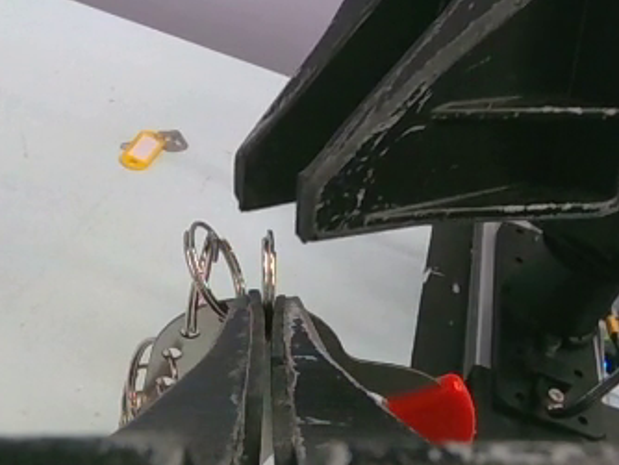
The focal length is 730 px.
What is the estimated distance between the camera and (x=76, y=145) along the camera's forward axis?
534 mm

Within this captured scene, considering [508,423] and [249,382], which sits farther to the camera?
[508,423]

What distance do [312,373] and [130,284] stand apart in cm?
35.9

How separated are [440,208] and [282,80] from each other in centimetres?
57.2

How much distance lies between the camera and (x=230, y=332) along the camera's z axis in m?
0.119

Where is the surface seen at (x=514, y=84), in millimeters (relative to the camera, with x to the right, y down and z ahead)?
(45, -33, 161)

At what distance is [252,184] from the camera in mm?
160

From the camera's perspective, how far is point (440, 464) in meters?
0.035

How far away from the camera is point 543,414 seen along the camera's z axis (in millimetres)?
441

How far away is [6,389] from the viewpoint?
361mm

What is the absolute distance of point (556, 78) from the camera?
0.169 meters

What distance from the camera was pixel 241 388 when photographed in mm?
94

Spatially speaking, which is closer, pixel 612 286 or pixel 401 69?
pixel 401 69

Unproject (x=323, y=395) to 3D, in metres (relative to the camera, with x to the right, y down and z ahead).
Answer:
(0.002, 0.021, 0.093)

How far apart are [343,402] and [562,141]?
0.109 meters

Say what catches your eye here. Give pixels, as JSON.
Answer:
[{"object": "thin metal ring", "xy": [267, 262]}]

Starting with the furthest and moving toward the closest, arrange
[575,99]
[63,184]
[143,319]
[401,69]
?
[63,184] → [143,319] → [575,99] → [401,69]

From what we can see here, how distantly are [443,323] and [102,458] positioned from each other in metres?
0.482
